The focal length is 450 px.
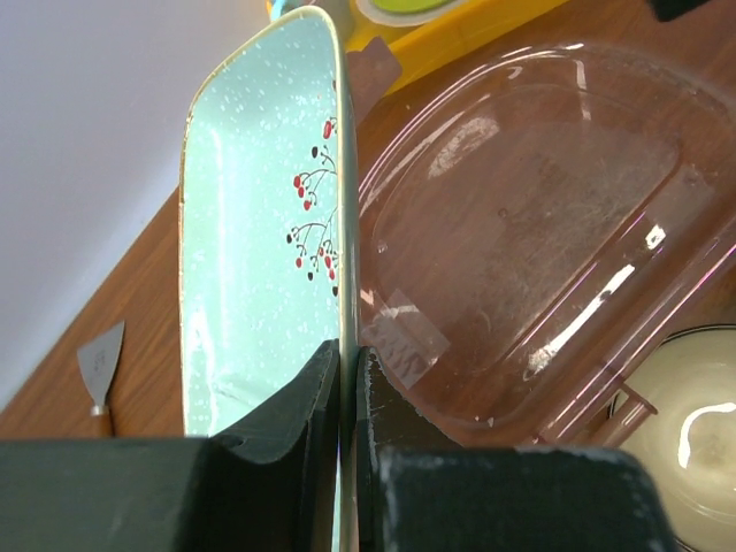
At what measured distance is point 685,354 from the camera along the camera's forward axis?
10.85 inches

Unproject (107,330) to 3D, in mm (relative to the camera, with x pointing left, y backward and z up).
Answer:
(346, -575, -66)

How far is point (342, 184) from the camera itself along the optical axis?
128mm

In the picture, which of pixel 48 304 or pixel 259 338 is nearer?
pixel 259 338

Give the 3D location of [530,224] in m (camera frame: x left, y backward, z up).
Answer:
(-0.133, -0.384, 0.047)

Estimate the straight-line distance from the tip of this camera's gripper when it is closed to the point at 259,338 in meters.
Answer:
0.078

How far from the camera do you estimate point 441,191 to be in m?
0.428

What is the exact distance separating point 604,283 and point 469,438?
161 mm

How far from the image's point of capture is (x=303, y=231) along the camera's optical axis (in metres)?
0.188

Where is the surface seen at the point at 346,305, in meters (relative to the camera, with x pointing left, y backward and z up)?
(0.008, -0.127, -0.007)

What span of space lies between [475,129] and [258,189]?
0.951 feet

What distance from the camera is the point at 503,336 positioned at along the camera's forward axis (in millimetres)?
366

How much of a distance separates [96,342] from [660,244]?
636 mm

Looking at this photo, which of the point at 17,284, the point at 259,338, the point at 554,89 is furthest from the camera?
the point at 17,284

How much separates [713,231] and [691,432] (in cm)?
14.6

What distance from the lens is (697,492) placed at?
28.9 centimetres

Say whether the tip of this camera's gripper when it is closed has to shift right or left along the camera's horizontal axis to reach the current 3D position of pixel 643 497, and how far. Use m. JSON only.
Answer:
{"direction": "right", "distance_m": 0.027}

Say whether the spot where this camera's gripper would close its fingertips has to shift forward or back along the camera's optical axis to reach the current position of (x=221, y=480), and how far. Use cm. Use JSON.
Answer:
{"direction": "back", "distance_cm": 11.0}

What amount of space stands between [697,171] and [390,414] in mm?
371

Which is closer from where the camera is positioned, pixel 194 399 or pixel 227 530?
pixel 227 530

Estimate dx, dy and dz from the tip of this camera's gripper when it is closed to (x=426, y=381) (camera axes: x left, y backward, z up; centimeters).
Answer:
(-5.1, -23.3, -6.2)

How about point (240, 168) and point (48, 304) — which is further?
point (48, 304)

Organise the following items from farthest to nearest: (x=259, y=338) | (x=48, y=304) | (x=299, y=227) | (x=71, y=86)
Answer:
(x=48, y=304) > (x=71, y=86) > (x=259, y=338) > (x=299, y=227)

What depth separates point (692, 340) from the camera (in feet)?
0.881

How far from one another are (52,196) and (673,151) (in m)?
0.656

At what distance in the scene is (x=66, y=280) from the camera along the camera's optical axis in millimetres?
607

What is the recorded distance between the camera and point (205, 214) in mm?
223
